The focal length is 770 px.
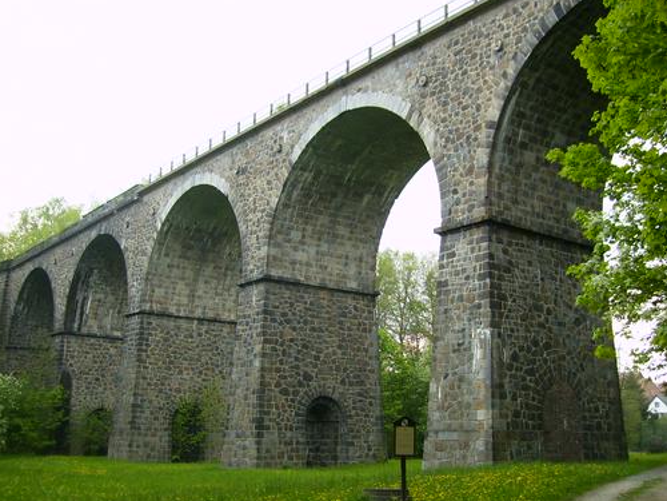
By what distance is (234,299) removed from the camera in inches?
1259

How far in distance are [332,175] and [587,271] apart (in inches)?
496

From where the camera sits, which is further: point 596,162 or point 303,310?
point 303,310

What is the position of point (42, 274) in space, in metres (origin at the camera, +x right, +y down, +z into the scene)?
(-15.95, 1.32, 42.12)

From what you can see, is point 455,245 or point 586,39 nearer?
point 586,39

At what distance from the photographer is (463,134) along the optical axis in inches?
686

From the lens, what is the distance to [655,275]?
9852 mm

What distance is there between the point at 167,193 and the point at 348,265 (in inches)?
361

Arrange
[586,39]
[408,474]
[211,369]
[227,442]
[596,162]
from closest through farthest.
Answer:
[586,39] → [596,162] → [408,474] → [227,442] → [211,369]

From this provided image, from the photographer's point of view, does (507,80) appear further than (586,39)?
Yes

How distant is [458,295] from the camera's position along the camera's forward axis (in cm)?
1656

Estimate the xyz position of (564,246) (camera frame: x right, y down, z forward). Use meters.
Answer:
(5.42, -0.09, 17.90)

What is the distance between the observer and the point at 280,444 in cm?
2237

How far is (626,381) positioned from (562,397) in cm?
3366

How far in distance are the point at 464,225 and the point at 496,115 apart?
248cm

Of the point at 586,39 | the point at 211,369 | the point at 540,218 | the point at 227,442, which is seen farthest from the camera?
the point at 211,369

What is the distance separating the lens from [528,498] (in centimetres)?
1055

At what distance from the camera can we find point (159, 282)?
100 feet

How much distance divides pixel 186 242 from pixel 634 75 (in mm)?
23571

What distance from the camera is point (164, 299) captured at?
30.6 m

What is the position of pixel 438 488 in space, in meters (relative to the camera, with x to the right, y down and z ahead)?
(1.62, 3.66, 11.77)

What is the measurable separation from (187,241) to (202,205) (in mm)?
1882

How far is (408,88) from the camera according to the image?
19.5 m
